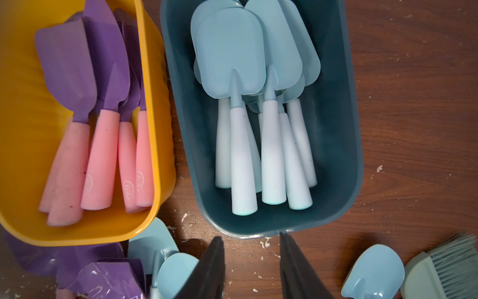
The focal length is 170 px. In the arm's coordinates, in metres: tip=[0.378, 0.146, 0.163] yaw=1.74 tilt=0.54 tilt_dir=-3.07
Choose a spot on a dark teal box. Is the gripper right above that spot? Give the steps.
Dark teal box: at (339, 116)
Spot straight below the gripper: (238, 210)
Error right in the picture ≈ 0.111 m
Error up in the picture ≈ 0.094 m
Picture right, in the arm's axes = (cos(yaw), sin(yaw)) = (cos(1.74), sin(1.74)) = (-0.168, 0.986)
Picture up, in the arm's axes = (-sin(yaw), cos(yaw)) = (-0.986, -0.168)
Move = error right * picture right + error up * picture up = 0.111 * (-0.168, 0.986) + 0.094 * (-0.986, -0.168) = (-0.111, 0.094) m
Target = tip + move = (0.378, 0.146) + (-0.111, 0.094) = (0.267, 0.240) m
Length of the move = sqrt((-0.111)^2 + 0.094^2) = 0.145 m
Lined up (within 0.02 m)? 0.145 >= 0.02, so no
